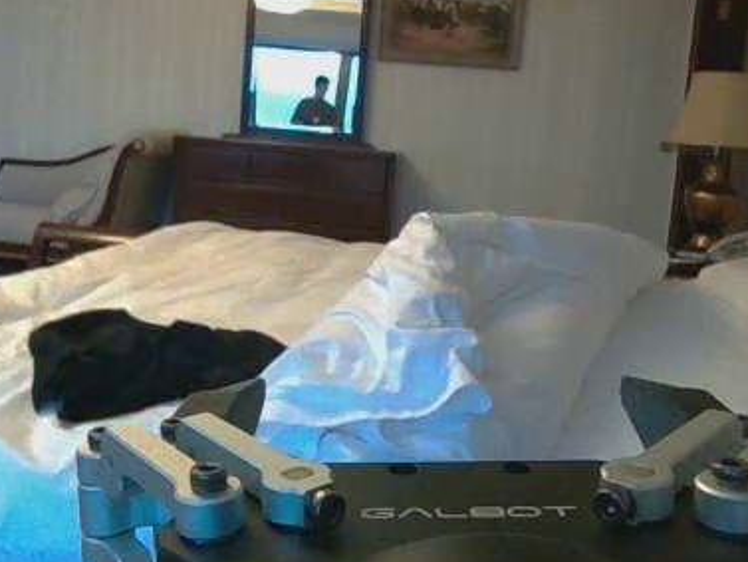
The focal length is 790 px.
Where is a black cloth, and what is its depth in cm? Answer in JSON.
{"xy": [106, 364], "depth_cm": 100.6}
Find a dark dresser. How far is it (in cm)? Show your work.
Location: (326, 189)
Endpoints: (176, 179), (392, 195)
Size in the image = √((392 - 176)² + (195 - 179)²) = 217 px
Real size ≈ 113.1 cm
Distance from the camera = focal length · real size / size in the image = 790 · 113.1 / 217 = 411.7 cm
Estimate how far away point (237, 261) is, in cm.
199.2
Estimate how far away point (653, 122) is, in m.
4.378
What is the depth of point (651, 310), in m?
2.041
